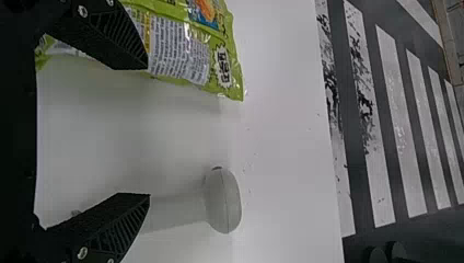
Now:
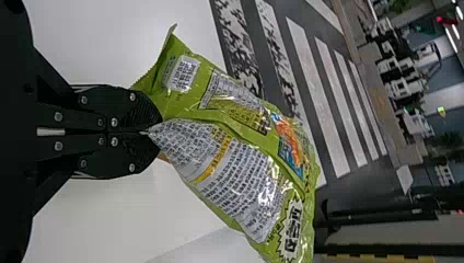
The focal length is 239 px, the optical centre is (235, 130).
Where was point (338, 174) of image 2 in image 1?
[411, 215]
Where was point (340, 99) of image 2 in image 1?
[427, 124]
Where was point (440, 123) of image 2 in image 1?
out of view
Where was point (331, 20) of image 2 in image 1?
[430, 30]
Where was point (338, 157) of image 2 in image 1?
[414, 193]
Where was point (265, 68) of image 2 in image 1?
[344, 82]
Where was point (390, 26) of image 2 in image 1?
out of view
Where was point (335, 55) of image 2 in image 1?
[428, 72]
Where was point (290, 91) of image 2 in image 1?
[368, 110]
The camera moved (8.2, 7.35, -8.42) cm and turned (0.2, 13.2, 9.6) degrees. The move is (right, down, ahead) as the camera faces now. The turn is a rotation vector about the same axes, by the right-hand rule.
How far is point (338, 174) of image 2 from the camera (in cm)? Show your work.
Match in image 1: (411, 215)
Lens distortion: small
Without the rotation = (411, 215) rotated by (-0.2, -13.2, -9.6) degrees = (347, 182)
Disparity in x = 347 - 338 = 9 px, too small to triangulate
Estimated depth: about 288.7 cm
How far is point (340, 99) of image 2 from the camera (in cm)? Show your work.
Match in image 1: (427, 124)
Lens distortion: small
Without the rotation = (427, 124) rotated by (-0.2, -13.2, -9.6) degrees = (347, 102)
Disparity in x = 347 - 340 = 7 px, too small to triangulate
Estimated depth: about 391.3 cm
